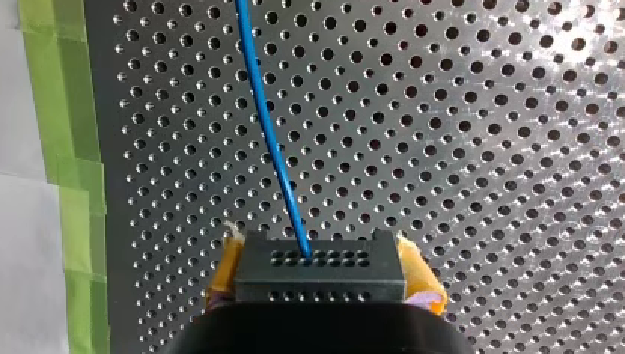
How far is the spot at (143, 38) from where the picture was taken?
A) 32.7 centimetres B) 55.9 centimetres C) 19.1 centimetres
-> A)
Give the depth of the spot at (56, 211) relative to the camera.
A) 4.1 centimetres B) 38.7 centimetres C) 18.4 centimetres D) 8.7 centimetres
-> B)
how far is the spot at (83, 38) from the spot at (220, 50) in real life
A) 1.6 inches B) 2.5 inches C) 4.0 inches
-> C)
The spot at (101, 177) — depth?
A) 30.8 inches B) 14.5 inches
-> B)
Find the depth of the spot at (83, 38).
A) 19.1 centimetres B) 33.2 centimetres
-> B)
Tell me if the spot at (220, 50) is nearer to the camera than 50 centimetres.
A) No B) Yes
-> B)
